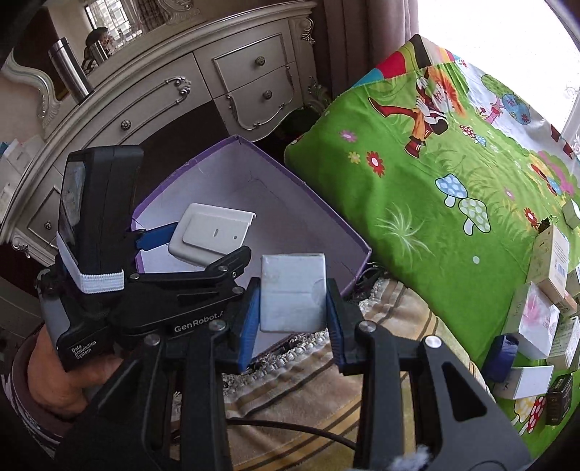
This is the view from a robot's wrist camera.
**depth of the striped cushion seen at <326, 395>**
10.8 cm.

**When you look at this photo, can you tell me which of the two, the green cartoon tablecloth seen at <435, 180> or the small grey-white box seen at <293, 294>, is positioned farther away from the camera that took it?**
The green cartoon tablecloth.

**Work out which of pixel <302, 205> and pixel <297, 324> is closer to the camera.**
Pixel <297, 324>.

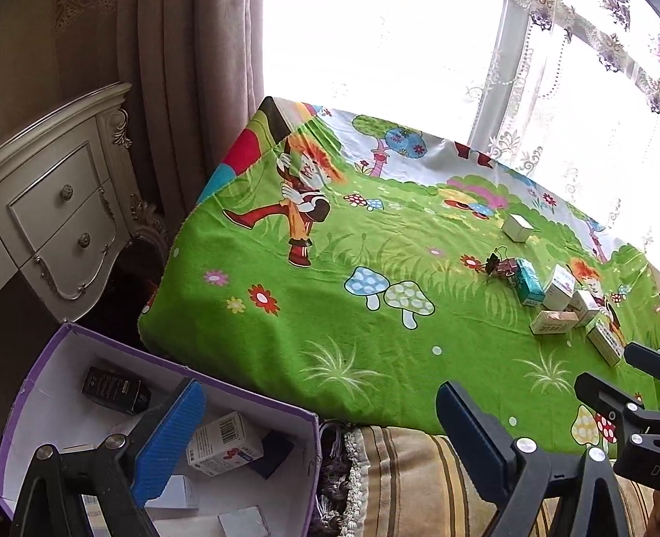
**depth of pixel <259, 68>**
53.1 cm.

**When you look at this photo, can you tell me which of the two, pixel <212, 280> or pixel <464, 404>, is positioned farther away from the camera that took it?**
Pixel <212, 280>.

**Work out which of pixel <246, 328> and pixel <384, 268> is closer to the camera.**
Pixel <246, 328>.

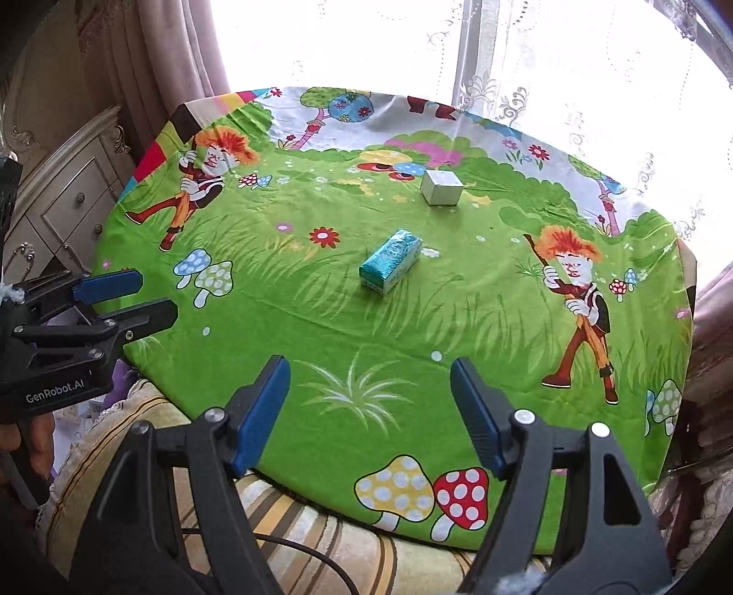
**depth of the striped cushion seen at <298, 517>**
14.6 cm.

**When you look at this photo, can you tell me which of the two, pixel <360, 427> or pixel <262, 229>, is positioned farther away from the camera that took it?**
Pixel <262, 229>.

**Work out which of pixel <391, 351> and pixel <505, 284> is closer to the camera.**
Pixel <391, 351>.

